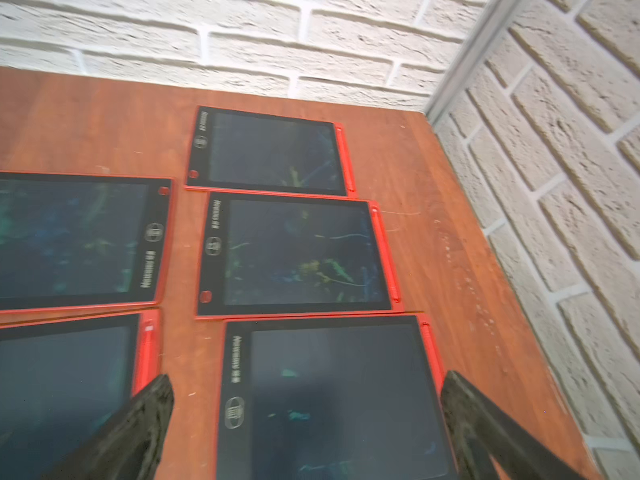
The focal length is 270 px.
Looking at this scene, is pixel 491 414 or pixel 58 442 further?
pixel 58 442

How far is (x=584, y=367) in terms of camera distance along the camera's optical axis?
302mm

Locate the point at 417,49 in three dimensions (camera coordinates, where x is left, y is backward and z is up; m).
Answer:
(-0.157, -0.435, 0.287)

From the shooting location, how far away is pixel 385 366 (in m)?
0.273

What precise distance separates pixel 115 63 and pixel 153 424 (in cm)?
46.1

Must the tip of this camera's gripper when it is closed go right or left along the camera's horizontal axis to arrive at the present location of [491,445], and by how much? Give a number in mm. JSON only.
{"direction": "right", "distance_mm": 49}

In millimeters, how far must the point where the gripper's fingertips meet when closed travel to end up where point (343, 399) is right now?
177

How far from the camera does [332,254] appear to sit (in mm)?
319

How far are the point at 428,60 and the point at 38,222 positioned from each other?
0.560 meters

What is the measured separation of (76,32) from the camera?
329 millimetres

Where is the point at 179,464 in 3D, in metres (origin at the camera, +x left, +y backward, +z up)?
(0.105, -0.198, -0.155)

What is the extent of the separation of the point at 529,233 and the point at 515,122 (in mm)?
150

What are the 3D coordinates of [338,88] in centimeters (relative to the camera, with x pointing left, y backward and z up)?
(-3.1, -45.8, 24.1)

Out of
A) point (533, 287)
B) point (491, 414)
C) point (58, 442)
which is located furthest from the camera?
point (533, 287)

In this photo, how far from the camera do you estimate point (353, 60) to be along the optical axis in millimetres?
428

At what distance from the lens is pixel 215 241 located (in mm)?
285

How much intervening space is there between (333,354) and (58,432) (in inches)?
8.48

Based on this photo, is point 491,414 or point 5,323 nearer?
point 491,414

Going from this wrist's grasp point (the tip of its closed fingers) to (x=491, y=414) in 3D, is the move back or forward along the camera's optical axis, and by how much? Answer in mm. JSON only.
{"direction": "back", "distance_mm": 20}

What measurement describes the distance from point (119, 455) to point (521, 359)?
407 millimetres

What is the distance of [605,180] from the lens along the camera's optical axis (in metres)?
0.288

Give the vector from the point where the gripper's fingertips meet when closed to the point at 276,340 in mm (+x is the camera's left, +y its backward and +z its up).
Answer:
(40, -160, -39)

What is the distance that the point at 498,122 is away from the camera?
41.1cm

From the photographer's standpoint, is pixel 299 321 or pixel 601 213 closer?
pixel 299 321

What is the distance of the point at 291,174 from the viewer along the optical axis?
364 mm

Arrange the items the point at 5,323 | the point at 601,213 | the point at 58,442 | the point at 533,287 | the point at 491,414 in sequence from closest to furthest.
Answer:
1. the point at 491,414
2. the point at 58,442
3. the point at 5,323
4. the point at 601,213
5. the point at 533,287

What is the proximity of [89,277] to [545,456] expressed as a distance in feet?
1.027
